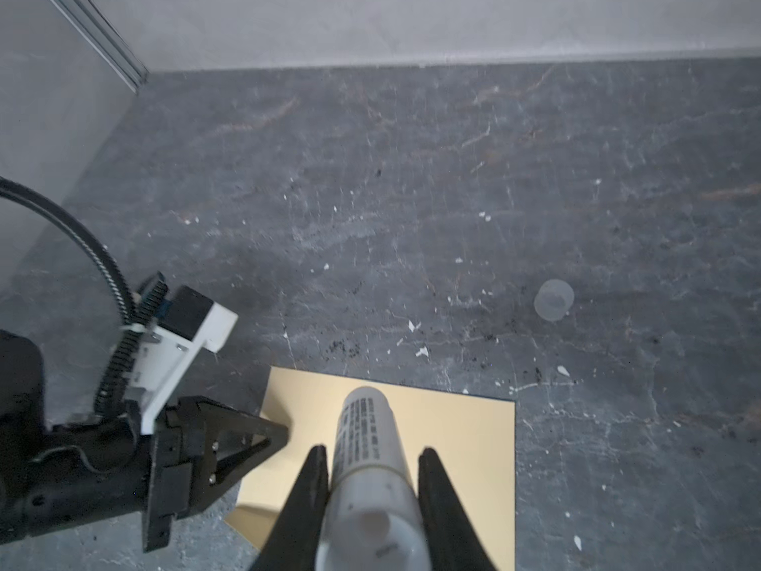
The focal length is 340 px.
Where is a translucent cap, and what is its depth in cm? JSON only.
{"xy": [553, 299], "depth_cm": 29.0}
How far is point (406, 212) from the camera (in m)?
0.362
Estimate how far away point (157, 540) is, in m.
0.198
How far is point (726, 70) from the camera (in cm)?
33.9
